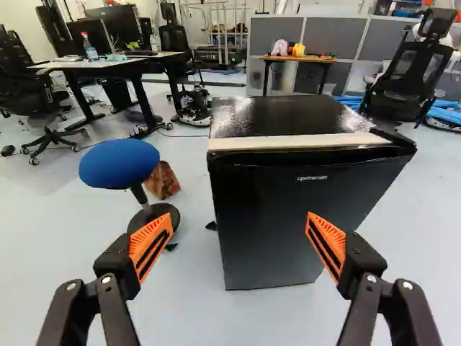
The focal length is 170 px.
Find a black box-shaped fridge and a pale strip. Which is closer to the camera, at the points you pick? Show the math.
Black box-shaped fridge: pixel (280, 210), depth ≈ 46.2 cm
Pale strip: pixel (302, 140), depth ≈ 38.6 cm
Compare the depths: 38.6 < 46.2
Closer: pale strip
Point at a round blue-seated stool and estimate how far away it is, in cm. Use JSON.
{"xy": [119, 164], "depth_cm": 65.7}
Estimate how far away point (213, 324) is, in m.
0.75
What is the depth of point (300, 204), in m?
0.45
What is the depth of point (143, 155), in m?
0.71
